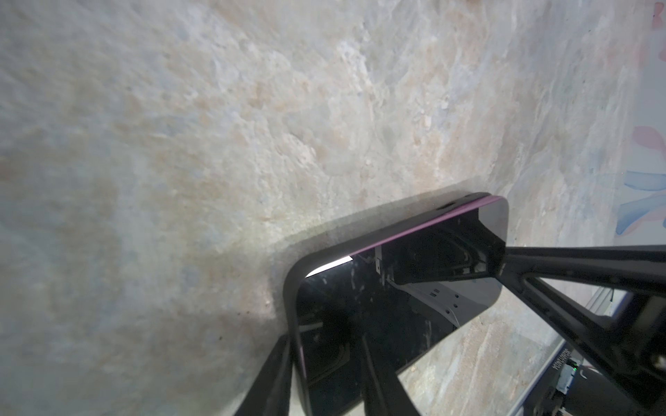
Prompt: I want to know how far the black phone case at <291, 288> is from the camera. Answer in cm.
Response: About 8.7 cm.

Prompt: How far back from the lens is pixel <256, 144>, in cm?
Response: About 8.0 cm.

Prompt: How far away does pixel <496, 163> sit from the point where this was shot, in cm?
Response: About 16.5 cm.

Prompt: how far away is pixel <178, 284> from the camera in this shot
Answer in cm.
Response: About 7.4 cm.

Prompt: quick check: pixel <336, 267> or pixel <124, 200> closer to cam?
Response: Pixel <124, 200>.

Prompt: What's the depth to pixel <245, 87>, in cm?
Response: About 7.5 cm.

